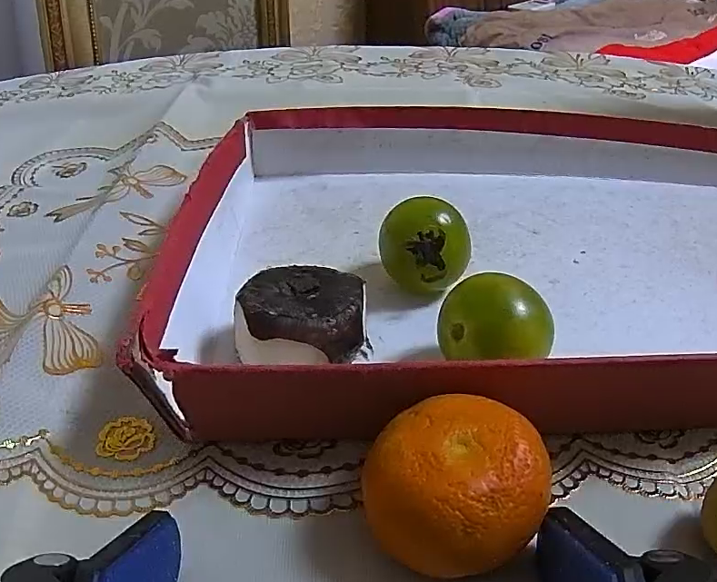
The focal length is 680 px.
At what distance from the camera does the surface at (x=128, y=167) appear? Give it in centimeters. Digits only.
34.2
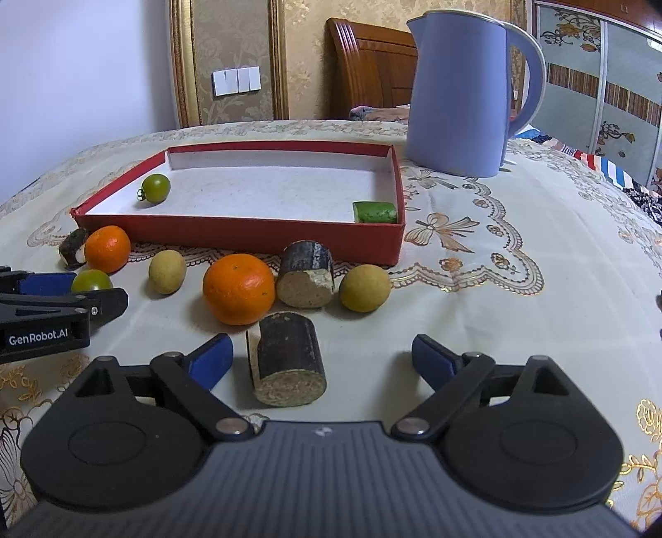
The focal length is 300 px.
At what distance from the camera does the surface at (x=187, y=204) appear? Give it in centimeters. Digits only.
30.7
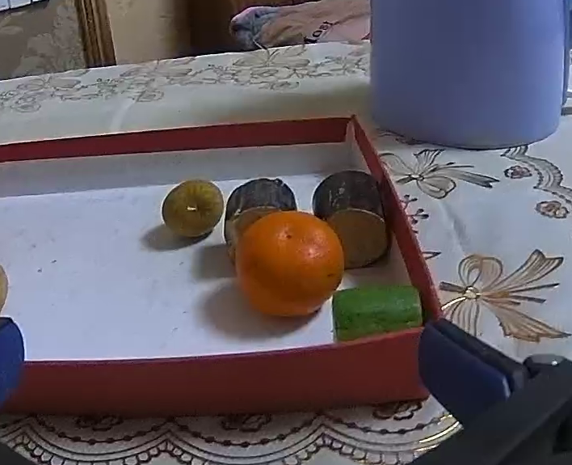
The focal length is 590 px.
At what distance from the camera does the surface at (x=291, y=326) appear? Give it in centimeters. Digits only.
24.3
